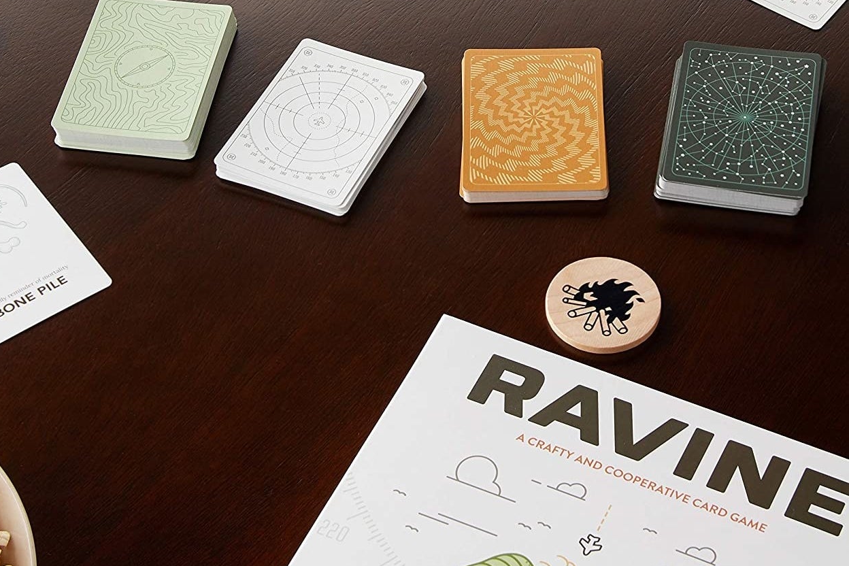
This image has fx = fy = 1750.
- Can you tell how far the orange card deck seen at (533, 126) is from the camera?
(A) 284.9 cm
(B) 76.7 cm
(C) 184.0 cm
(D) 118.8 cm
- B
- Where along the depth axis is the white card with radar print seen at (320, 122), counting from the camera?
(A) 136.7 cm
(B) 78.4 cm
- B
- In this picture, how far from the camera is the dark green card deck seen at (741, 127)?
(A) 75.0 cm
(B) 142.9 cm
- A
- How far away does the stone wooden token seen at (602, 305) sit from the point where this was shot?
(A) 38.2 cm
(B) 71.9 cm
- B
- I need the actual distance from the white card with radar print seen at (320, 122) to the stone wooden token seen at (602, 305), not the on-screen one.
(A) 15.7 cm
(B) 10.2 cm
- A
